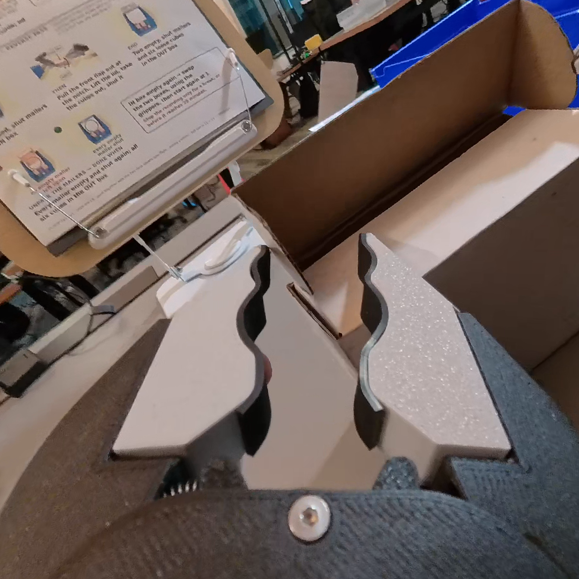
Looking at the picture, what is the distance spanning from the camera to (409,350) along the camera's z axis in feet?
0.27

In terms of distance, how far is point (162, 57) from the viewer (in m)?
0.38

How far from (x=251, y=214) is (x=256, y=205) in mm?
10

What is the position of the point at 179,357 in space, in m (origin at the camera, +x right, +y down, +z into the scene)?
(-0.025, 0.016, 0.084)

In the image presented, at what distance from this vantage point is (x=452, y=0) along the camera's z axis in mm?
2474

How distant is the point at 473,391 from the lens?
7.1 centimetres

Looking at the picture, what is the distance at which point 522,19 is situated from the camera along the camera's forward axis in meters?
0.15

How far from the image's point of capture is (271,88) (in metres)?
0.41

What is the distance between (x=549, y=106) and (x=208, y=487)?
0.21 m

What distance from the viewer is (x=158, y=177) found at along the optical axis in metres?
0.37

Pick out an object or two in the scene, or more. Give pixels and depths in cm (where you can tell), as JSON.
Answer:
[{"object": "blue bin", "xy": [483, 11]}, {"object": "tan block", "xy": [529, 248], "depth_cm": 13.9}, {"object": "mailer box", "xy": [372, 145], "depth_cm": 15.9}]

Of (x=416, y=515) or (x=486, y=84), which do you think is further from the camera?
(x=486, y=84)

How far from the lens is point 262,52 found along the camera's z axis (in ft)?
13.16

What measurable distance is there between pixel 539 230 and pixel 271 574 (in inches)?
6.02

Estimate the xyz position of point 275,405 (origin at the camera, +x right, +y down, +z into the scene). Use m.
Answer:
(-0.008, 0.086, 0.261)

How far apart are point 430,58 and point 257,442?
0.17 m
